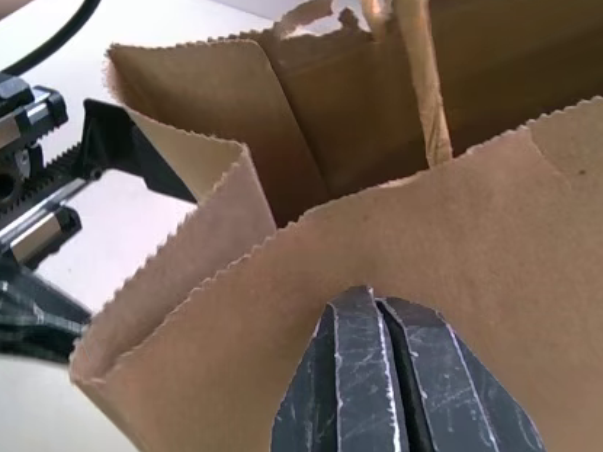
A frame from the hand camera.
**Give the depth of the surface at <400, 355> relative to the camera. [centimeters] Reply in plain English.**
About 7.5 cm from the camera.

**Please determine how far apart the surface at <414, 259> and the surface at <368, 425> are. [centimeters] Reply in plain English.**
They're about 4.3 cm apart.

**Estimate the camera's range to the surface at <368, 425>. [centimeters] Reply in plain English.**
6.2 cm from the camera.

